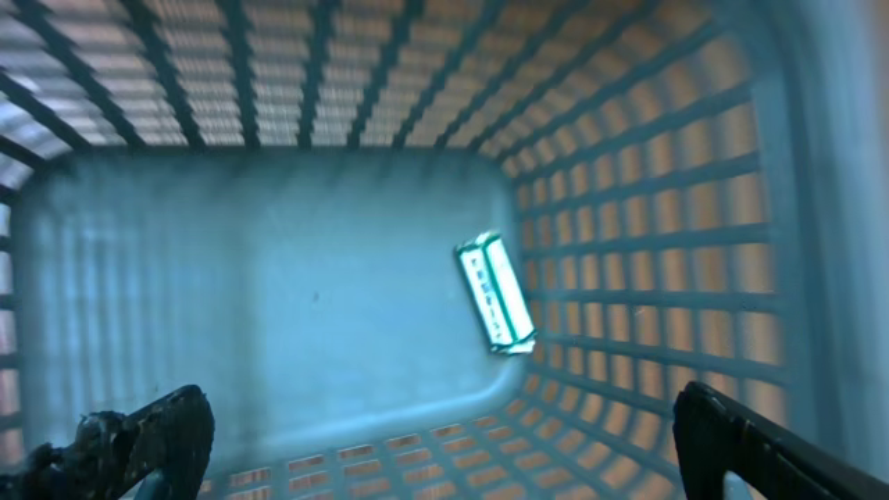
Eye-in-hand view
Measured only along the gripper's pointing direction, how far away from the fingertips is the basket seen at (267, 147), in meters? 0.250 meters more.
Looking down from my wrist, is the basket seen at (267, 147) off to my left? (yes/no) Yes
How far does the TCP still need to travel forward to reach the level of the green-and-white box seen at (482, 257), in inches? Something like 10.1 inches.
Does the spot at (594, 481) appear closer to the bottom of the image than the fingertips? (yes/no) Yes.
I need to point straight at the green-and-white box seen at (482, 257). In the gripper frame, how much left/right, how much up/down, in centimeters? The in-plane displacement from the gripper axis to the green-and-white box seen at (482, 257) amounts to 2.9 centimeters right and 9.4 centimeters down.
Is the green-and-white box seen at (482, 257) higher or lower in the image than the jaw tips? The green-and-white box seen at (482, 257) is higher in the image.
